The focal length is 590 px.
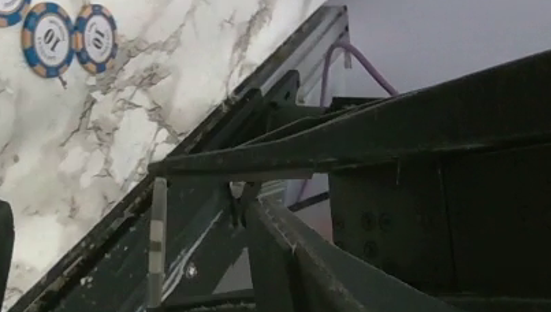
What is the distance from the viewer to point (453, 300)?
0.596 feet

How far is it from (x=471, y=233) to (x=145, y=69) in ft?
0.85

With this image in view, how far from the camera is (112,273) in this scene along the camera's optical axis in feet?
1.22

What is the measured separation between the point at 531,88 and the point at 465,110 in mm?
16

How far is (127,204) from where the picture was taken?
38.4cm

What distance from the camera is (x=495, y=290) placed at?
0.18 meters

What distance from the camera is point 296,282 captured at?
10.5 cm

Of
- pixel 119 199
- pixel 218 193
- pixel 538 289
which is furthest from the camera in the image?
pixel 218 193

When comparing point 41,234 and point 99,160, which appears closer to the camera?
point 41,234

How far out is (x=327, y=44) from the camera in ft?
2.52

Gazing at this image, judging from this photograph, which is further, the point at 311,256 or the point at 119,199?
the point at 119,199

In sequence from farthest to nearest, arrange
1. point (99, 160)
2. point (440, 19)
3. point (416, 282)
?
1. point (440, 19)
2. point (99, 160)
3. point (416, 282)

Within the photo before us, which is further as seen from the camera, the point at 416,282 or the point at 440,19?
the point at 440,19

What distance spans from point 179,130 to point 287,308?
0.34 metres

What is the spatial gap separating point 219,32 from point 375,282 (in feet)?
1.38

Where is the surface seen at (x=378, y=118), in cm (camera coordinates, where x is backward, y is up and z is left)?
(-17.9, 1.1, -2.8)

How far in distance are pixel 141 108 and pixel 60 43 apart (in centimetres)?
9.4

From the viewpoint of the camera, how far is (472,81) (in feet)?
0.56

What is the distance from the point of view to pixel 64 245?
12.84 inches

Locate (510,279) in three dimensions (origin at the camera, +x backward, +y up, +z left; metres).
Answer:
(-0.181, -0.034, -0.064)

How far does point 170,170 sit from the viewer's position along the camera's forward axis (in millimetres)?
179

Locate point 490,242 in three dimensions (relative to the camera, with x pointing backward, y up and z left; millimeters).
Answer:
(-186, -25, -60)

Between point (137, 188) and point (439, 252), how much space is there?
0.24m
